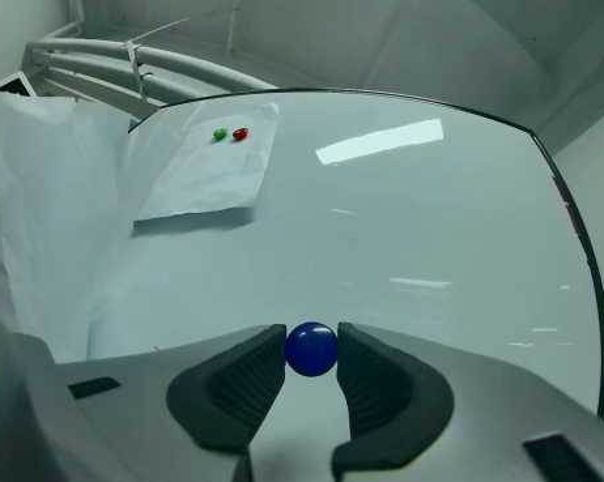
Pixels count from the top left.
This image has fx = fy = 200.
As far as I can tell, the point at (184, 86) is 84.6 centimeters from the camera.
The distance of the small blue magnet seen at (313, 349) from the point at (345, 82) is about 214.3 centimeters.
Between the point at (184, 86) and the point at (485, 310), the distance is 142.9 centimeters.
The small blue magnet seen at (313, 349) has a depth from the camera of 9.9 centimeters.
The camera depth at the point at (485, 310) is 12.3 centimeters.
